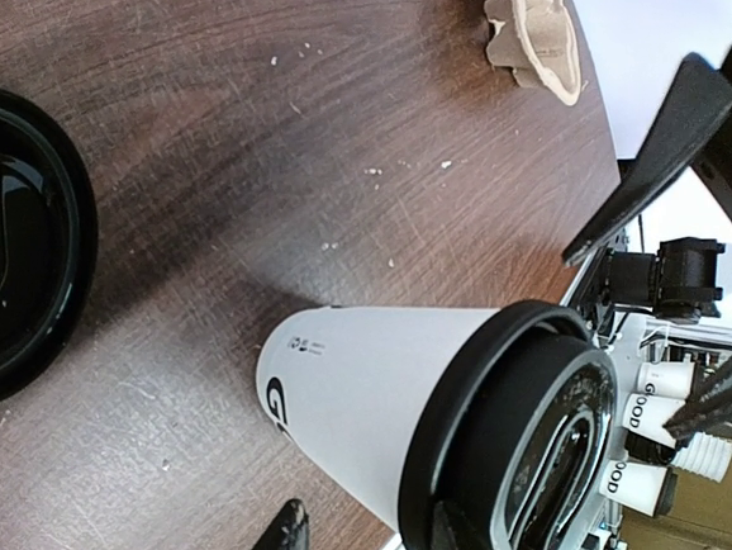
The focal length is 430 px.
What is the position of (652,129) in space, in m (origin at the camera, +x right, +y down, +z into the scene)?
(0.084, -0.044, 0.102)

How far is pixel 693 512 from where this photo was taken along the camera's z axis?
1178mm

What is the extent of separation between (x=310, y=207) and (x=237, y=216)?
0.037 m

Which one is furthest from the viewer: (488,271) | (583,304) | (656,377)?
(656,377)

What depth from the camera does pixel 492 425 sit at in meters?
0.088

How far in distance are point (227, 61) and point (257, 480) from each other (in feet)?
0.620

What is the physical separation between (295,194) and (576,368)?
0.138 m

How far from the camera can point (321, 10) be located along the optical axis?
18.9 cm

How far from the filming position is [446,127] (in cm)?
25.5

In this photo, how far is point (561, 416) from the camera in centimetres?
9.7

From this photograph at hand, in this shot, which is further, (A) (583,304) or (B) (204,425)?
(A) (583,304)

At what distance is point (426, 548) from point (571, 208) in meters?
0.381

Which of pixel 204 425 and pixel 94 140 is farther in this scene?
pixel 204 425

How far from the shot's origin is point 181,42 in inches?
5.77

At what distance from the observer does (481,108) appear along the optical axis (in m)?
0.281

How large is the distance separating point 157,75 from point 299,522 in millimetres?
161

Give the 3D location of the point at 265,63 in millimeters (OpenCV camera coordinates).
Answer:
(-45, -95, 173)

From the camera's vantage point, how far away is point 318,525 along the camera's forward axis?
204 mm

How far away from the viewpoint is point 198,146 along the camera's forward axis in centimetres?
15.7

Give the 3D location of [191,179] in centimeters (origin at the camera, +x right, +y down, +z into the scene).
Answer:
(-6.8, -3.8, 15.6)

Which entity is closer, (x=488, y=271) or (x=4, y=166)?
(x=4, y=166)

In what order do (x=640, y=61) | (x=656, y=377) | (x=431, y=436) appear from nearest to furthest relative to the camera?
(x=431, y=436)
(x=640, y=61)
(x=656, y=377)

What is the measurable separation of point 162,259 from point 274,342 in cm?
5.8
